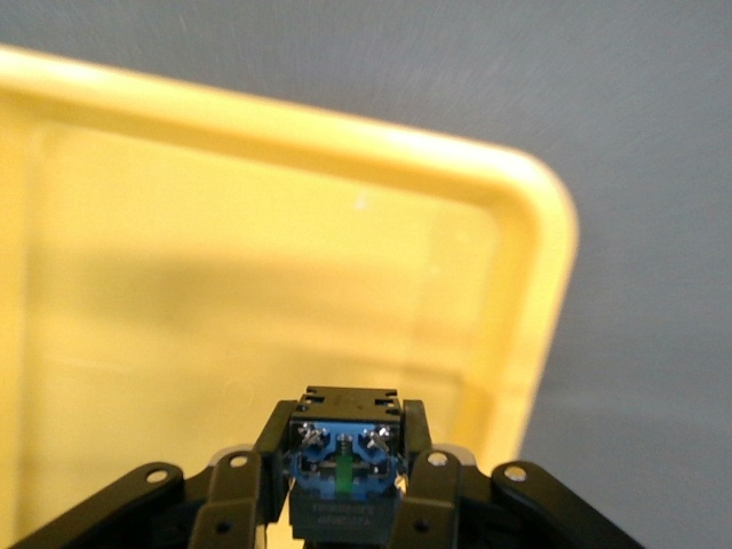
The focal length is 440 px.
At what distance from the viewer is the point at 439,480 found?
0.11 meters

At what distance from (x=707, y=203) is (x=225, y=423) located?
254 mm

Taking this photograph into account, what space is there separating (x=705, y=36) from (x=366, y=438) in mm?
218

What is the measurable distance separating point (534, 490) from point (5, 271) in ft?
0.76

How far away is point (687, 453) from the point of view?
22.8 cm

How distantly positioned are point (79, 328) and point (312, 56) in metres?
0.17

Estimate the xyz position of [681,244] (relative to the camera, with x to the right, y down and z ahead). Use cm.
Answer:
(14.7, -1.5, 20.7)

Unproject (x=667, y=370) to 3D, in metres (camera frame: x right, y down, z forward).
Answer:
(0.149, 0.047, 0.219)

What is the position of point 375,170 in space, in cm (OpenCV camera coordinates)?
(0.3, -4.5, 19.1)

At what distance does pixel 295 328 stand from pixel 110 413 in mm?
105

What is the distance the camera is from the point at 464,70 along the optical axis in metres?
0.19

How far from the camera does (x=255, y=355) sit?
21.5cm

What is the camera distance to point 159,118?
17.7cm

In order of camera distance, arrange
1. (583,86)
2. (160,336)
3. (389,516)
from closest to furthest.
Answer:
(389,516), (583,86), (160,336)

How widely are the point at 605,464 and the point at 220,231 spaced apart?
228 millimetres

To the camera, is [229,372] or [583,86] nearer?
[583,86]

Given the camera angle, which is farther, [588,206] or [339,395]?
[588,206]

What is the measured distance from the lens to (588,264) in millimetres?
209

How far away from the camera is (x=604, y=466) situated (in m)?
0.23

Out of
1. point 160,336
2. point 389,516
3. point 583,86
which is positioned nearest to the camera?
point 389,516

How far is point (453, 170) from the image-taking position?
179 mm

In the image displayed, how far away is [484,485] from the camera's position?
0.376 ft

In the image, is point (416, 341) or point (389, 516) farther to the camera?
point (416, 341)
